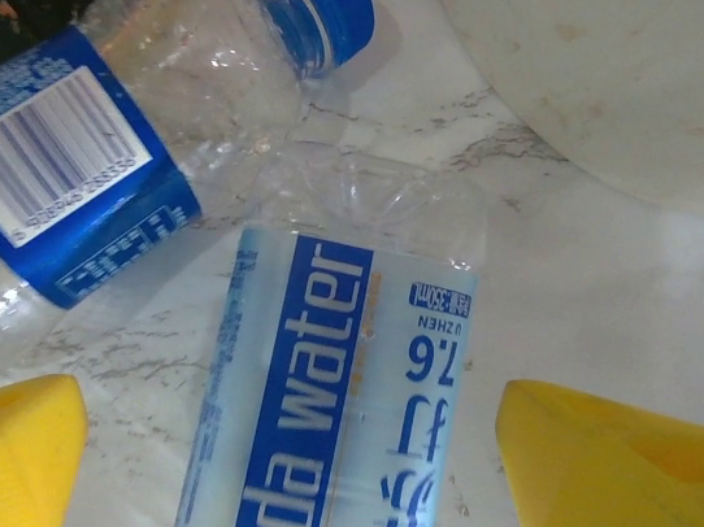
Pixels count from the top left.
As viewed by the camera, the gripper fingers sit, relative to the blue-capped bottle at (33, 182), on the right.
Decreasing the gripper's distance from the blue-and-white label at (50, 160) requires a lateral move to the left.
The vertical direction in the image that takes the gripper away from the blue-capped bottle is down.
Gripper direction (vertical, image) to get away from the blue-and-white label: down.
